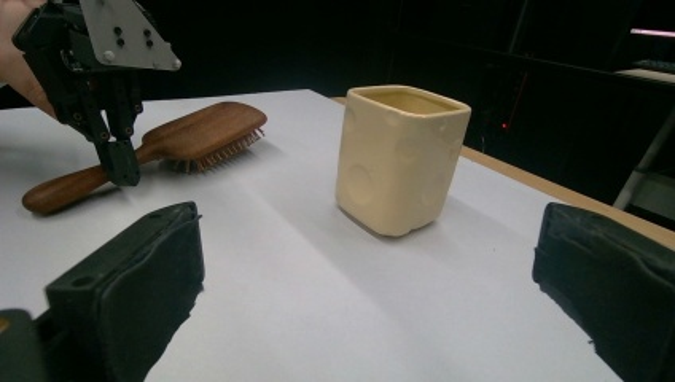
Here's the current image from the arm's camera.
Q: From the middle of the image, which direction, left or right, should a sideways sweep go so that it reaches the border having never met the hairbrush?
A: right
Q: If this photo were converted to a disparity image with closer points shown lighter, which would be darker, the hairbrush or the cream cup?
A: the hairbrush
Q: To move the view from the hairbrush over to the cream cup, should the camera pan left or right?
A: right
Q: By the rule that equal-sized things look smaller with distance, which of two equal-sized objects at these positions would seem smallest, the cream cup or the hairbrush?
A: the hairbrush
